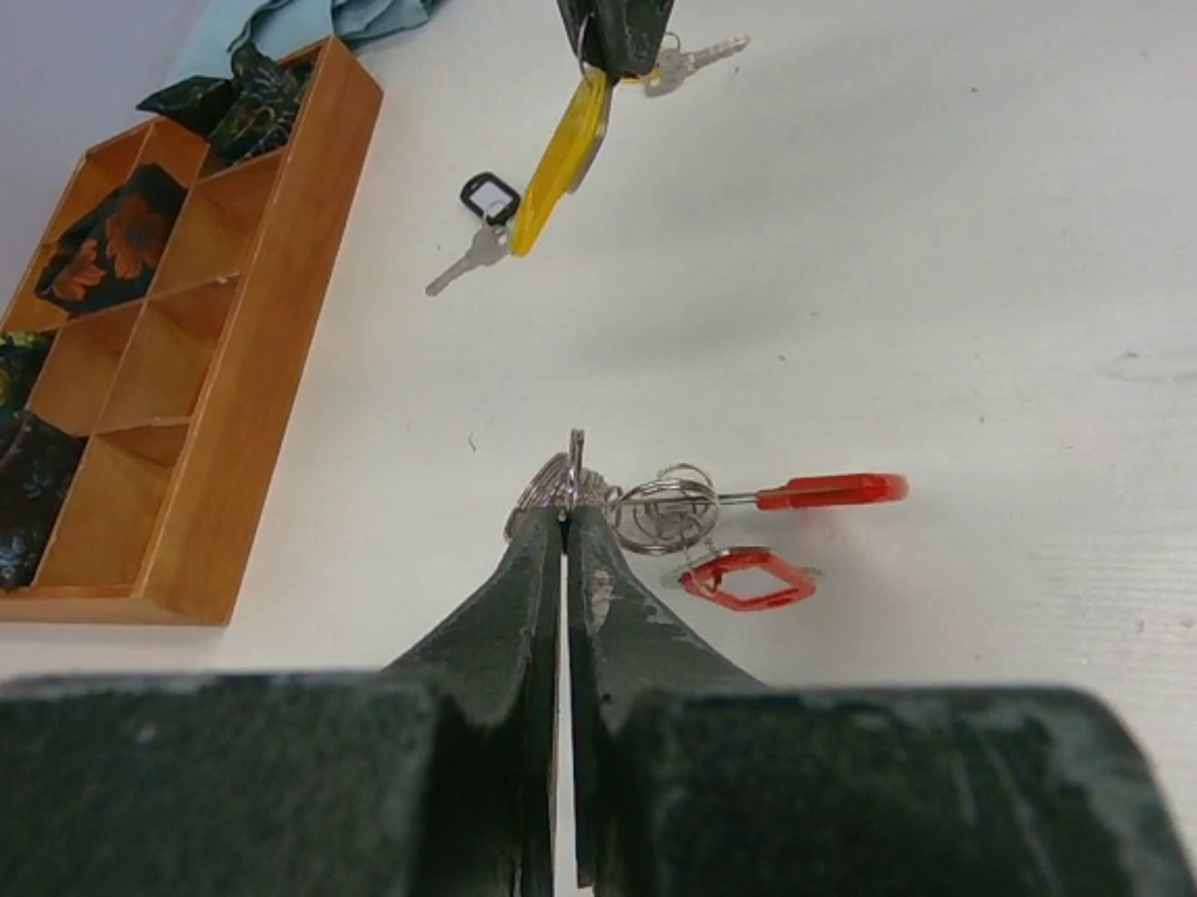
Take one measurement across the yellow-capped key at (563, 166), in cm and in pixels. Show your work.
Actual size ≈ 4.3 cm
Opposite edges: (520, 255), (607, 77)
Size in the image = √((607 − 520)² + (255 − 77)²) = 198 px
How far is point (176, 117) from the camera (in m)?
0.451
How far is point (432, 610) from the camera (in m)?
0.324
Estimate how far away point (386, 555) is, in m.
0.348
